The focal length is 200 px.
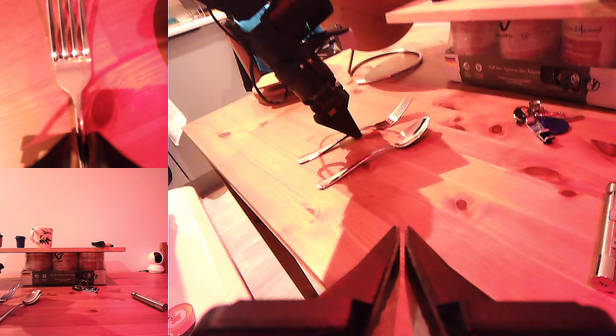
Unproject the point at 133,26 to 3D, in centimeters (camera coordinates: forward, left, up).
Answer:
(14.9, -3.5, 4.1)

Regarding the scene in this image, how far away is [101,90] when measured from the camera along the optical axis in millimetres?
144

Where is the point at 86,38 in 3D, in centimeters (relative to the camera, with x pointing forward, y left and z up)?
(14.6, -0.1, 3.3)

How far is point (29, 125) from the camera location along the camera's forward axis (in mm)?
141

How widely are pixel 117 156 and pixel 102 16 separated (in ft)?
0.328

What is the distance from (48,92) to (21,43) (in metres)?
0.041

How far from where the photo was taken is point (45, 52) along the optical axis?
146 mm

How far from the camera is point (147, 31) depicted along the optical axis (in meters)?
0.149

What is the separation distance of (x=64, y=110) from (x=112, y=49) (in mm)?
56

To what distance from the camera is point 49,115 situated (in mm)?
142

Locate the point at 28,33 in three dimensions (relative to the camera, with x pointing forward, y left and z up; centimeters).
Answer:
(14.6, 4.0, 3.7)

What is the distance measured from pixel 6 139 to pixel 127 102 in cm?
9.0

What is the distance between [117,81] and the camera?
0.145 metres

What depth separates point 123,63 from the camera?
147 mm

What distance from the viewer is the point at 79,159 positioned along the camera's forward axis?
0.450 ft

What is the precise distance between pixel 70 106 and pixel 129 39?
0.212ft

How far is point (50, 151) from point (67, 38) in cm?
8.1

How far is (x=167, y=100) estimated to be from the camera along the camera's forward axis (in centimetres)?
14.5
